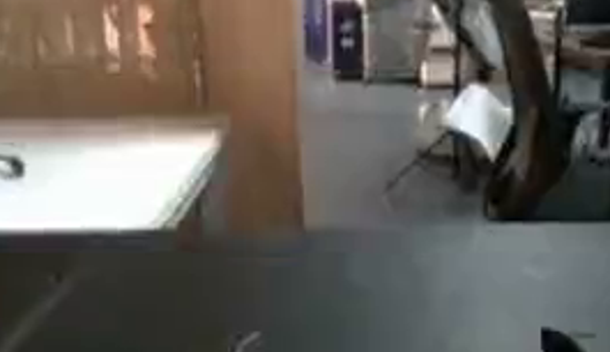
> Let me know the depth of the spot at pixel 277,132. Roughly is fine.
1.3 meters.
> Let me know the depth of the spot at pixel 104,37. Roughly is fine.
1.4 meters.
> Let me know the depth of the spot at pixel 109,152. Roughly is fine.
1.1 meters.
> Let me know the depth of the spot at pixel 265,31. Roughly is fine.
1.2 meters.
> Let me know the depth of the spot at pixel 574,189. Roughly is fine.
1.8 meters.
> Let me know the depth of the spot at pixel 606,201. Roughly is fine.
1.7 meters.
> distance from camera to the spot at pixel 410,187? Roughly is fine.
3.7 meters.
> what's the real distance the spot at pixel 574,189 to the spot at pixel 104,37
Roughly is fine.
1.1 meters.
